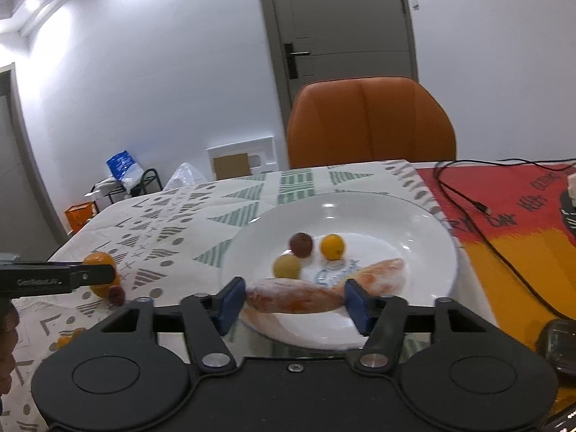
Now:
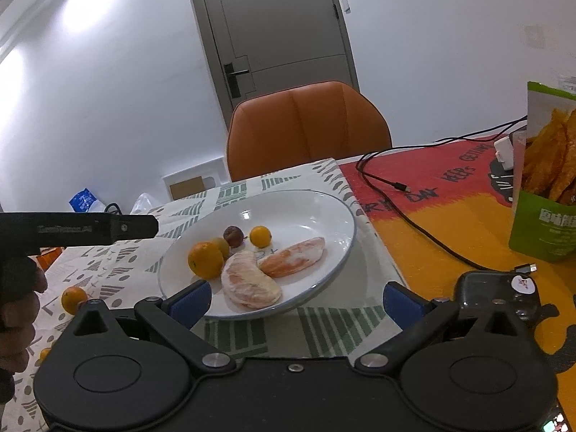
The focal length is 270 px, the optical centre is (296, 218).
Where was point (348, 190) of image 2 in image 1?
[435, 204]
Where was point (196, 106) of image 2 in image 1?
[251, 82]
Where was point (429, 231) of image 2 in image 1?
[512, 264]
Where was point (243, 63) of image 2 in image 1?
[305, 45]
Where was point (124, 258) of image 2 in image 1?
[168, 239]
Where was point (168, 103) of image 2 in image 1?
[222, 75]
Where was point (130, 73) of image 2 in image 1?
[184, 40]
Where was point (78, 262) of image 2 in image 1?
[111, 233]
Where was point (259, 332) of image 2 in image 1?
hidden
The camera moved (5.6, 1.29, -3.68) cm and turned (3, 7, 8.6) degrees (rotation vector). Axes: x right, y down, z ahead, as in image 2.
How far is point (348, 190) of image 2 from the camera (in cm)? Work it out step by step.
Match in image 1: (435, 204)
Lens distortion: too large to triangulate
Depth by eye ≈ 33.8 cm
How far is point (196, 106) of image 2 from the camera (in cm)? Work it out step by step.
Match in image 1: (251, 82)
Lens distortion: too large to triangulate
Depth by eye ≈ 150.4 cm
